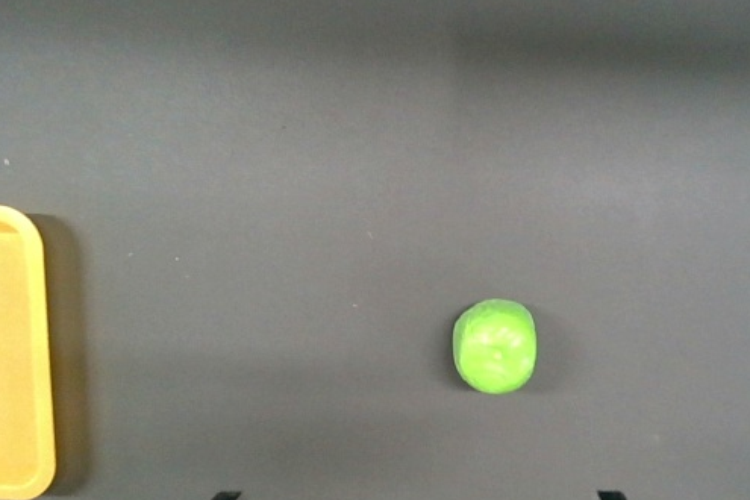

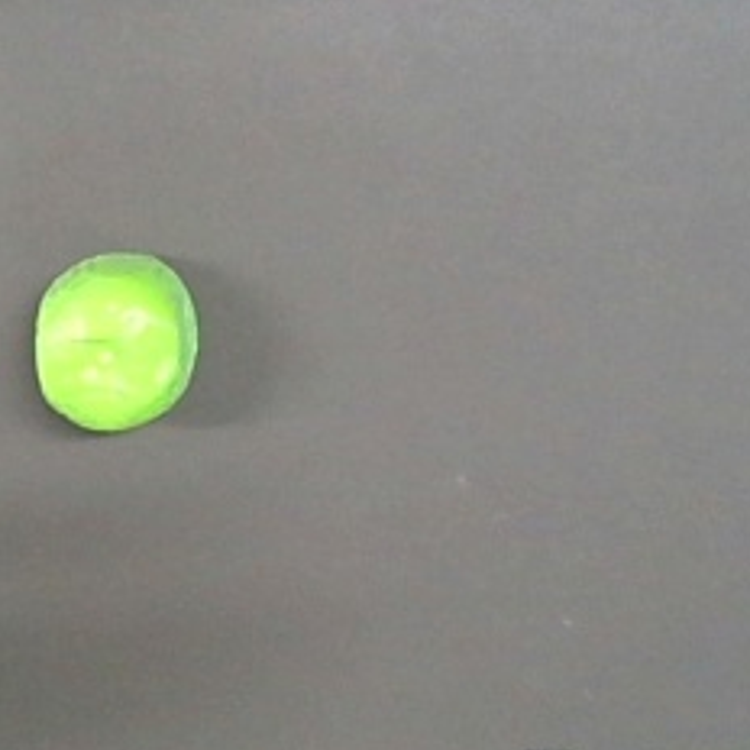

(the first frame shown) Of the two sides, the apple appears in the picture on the right.
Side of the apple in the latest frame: left.
